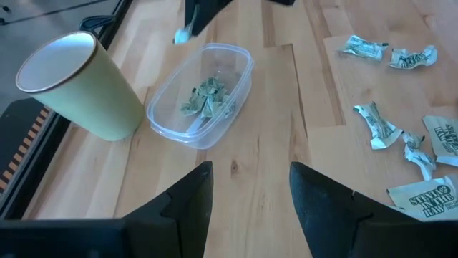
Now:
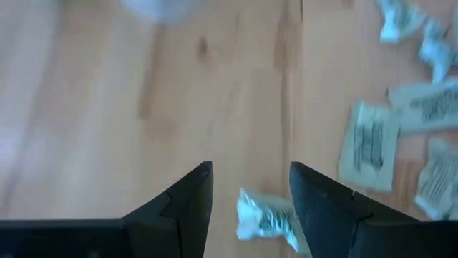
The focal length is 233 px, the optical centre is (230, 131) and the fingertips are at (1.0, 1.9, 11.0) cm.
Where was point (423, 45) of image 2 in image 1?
[406, 150]
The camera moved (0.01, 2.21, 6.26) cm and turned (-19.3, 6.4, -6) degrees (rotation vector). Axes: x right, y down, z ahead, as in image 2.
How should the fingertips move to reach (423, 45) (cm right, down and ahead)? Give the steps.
Match in image 1: (406, 150)
Lens distortion: small
With the camera's turn undone = (406, 150) rotated by (19.3, -6.4, 6) degrees = (372, 88)
Disparity in x = 372 - 423 = -51 px
Pixels from centre = 372 - 230 = 142 px
Depth = (focal length * move right - pixels from centre * move ahead) / disparity = (233 * 0.01 - 142 * 6.26) / (-51) = (2.33 - 888.92) / (-51) = -886.59 / (-51) = 17.4 cm
Right of the camera ~ 14.6 cm
Down from the camera ~ -6.5 cm
Offset = (right, down, depth) - fingertips = (14.6, -6.5, 17.4) - (1.0, 1.9, 11.0) = (13.6, -8.4, 6.4) cm
Would the fingertips close on that exact spot? no
